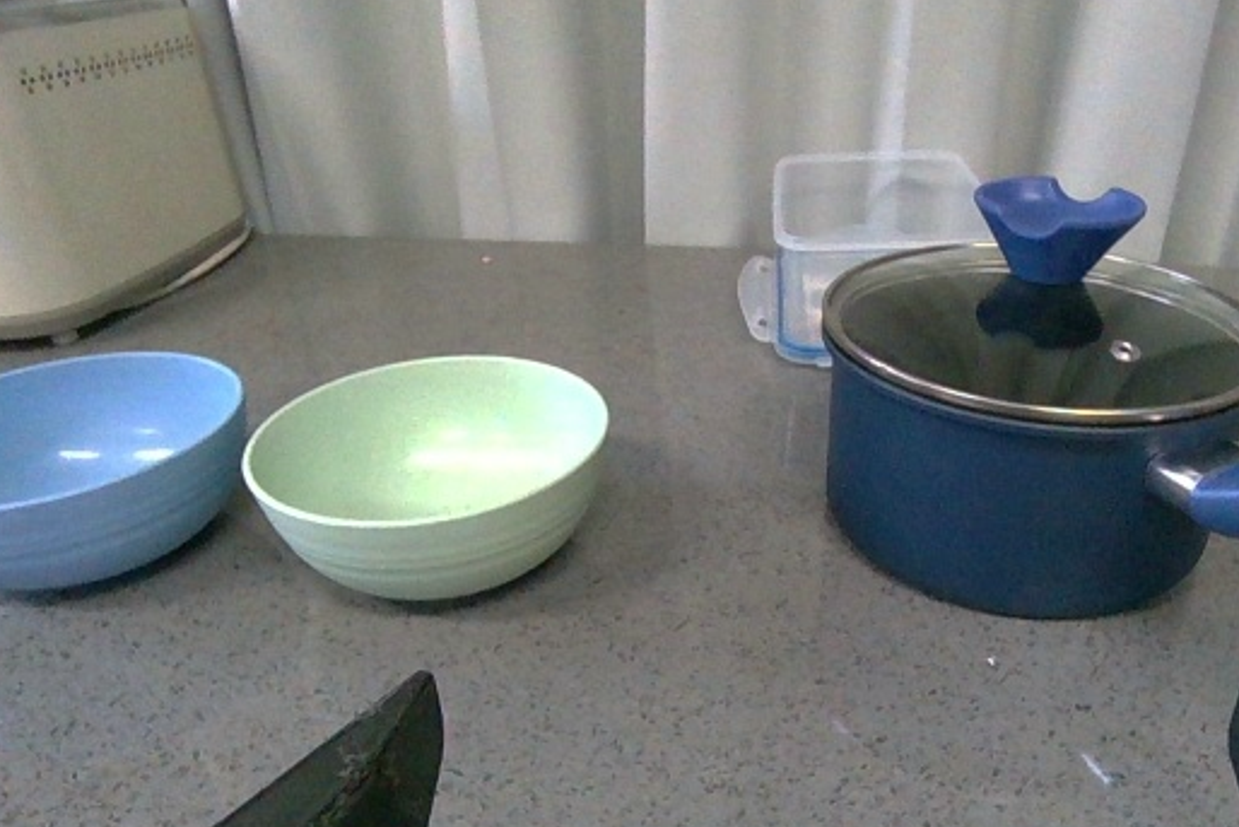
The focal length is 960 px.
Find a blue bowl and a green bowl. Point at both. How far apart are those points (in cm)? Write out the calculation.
Blue bowl: pixel (75, 459), depth ≈ 41.3 cm
Green bowl: pixel (418, 478), depth ≈ 41.5 cm
Difference in the image plane ≈ 14.9 cm
Depth difference = 41.5 - 41.3 = 0.2 cm
Straight-line distance = √(difference in the image plane² + depth difference²) = √(14.9² + 0.2²) = 14.9 cm
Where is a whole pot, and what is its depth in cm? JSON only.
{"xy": [1018, 425], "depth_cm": 30.5}
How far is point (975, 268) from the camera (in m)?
0.410
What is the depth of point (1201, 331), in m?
0.357
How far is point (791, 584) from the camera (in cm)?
37.1
